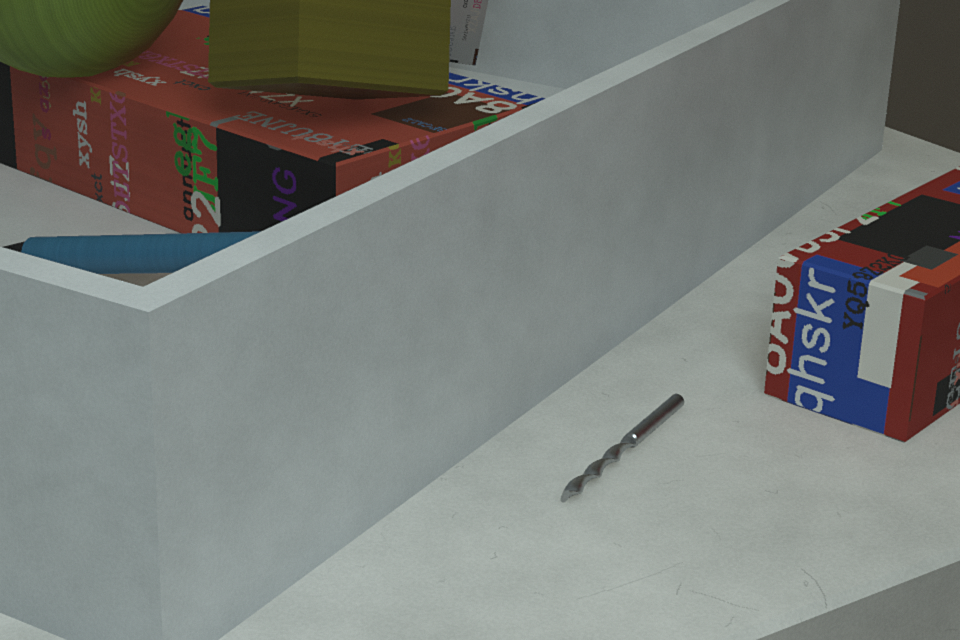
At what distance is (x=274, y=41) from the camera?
0.50 m

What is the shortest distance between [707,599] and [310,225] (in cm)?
11.2

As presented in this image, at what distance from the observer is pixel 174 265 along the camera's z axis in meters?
0.49

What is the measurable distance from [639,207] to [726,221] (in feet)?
0.21

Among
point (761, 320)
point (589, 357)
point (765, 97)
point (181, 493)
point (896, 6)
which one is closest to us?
point (181, 493)

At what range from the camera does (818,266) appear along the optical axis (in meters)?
0.45

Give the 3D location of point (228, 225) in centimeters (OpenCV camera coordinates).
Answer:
(-7.4, -2.8, 53.5)

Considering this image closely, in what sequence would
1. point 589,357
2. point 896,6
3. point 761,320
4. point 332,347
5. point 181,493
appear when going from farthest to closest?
point 896,6 > point 761,320 > point 589,357 > point 332,347 > point 181,493

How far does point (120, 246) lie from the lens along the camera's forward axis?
50.0cm

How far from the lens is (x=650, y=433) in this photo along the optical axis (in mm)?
442

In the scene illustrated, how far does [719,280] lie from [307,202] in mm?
124

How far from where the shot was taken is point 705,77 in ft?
1.65

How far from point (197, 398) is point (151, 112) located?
9.07 inches

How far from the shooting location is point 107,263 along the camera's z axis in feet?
1.65

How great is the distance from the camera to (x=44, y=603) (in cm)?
35.5

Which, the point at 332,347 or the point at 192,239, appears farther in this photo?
the point at 192,239

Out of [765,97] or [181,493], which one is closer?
[181,493]

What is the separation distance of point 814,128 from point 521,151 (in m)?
0.20

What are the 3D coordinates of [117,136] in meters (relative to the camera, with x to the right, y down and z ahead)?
(-0.111, -0.056, 0.559)

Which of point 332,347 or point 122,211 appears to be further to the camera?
point 122,211

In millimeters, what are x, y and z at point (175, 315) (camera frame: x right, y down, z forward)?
(-53, -1, 321)

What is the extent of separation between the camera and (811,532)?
40.3cm

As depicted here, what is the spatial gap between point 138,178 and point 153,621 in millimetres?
244
